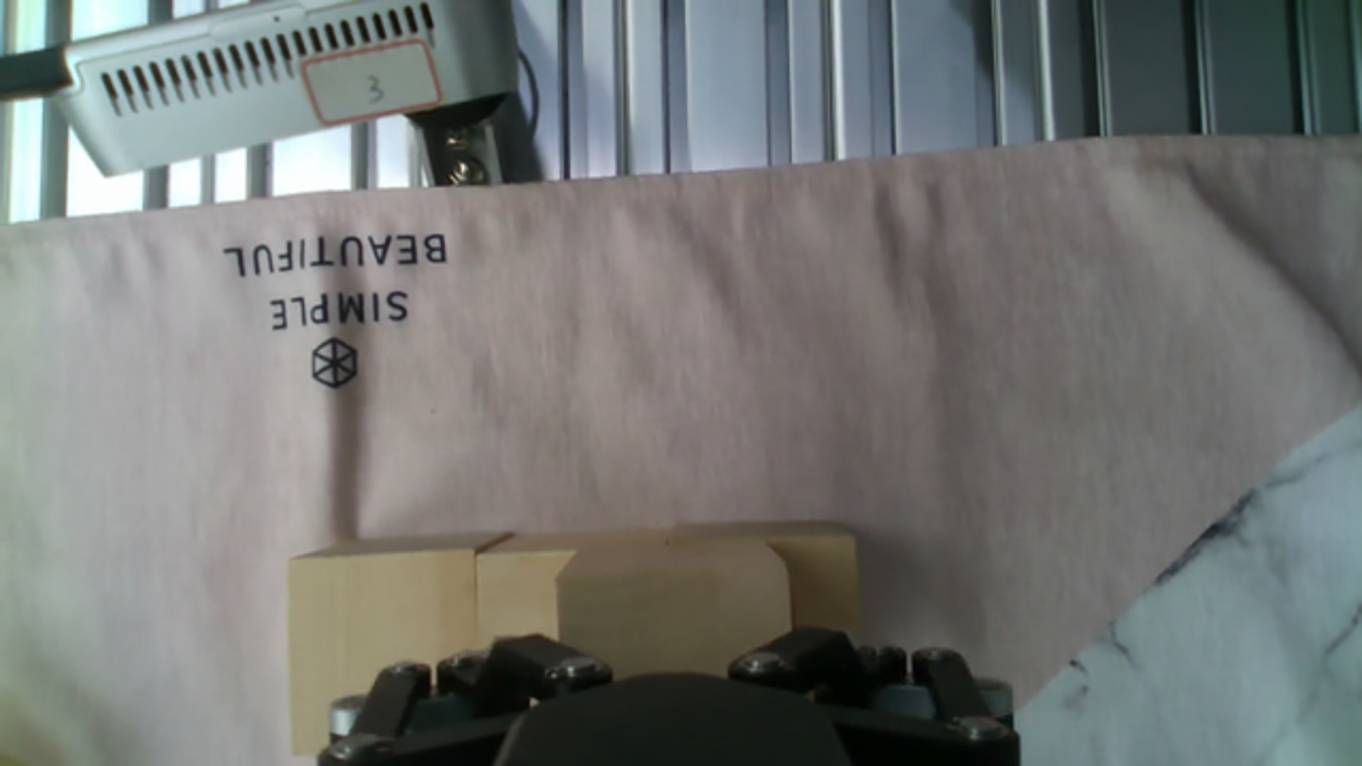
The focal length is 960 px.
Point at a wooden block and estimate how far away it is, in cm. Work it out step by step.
Pixel: (379, 592)
Endpoints: (291, 650), (476, 639)
Apparent span = sqrt((476 - 291)^2 + (650 - 639)^2) = 185 px
Physical span: about 5.7 cm
Depth = focal length * physical span / apparent span = 960 * 5.7 / 185 = 29.6 cm
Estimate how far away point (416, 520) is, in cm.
35.8
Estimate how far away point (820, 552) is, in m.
0.300
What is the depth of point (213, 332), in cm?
36.2
